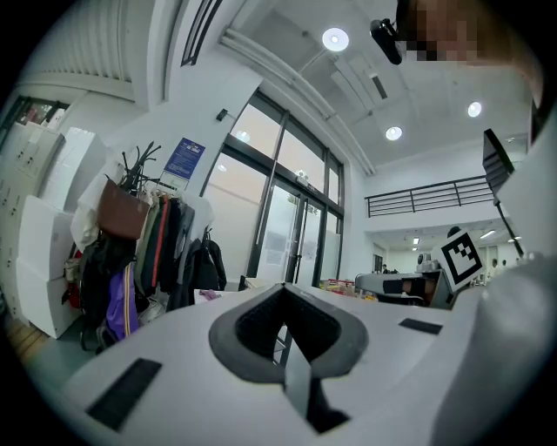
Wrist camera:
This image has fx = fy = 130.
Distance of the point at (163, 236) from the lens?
0.76 m
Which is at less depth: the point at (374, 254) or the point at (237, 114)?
The point at (237, 114)
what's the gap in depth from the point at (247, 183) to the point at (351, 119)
1.13 m
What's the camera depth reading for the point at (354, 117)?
3.05 m
